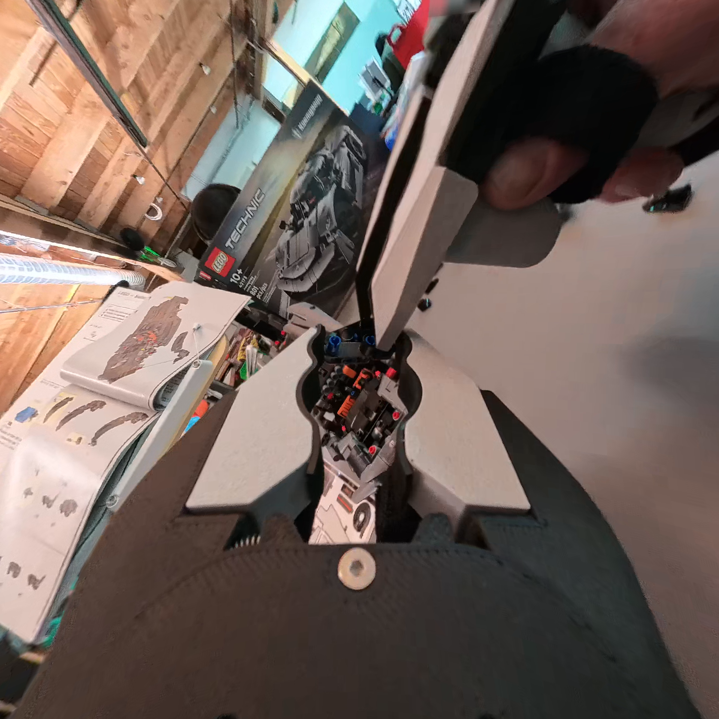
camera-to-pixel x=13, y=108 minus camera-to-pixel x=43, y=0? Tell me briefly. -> Close to 0.72 m.
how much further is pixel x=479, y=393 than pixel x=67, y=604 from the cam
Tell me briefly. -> Just about 0.04 m.
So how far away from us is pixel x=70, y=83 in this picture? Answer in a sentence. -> That's 3.16 m.
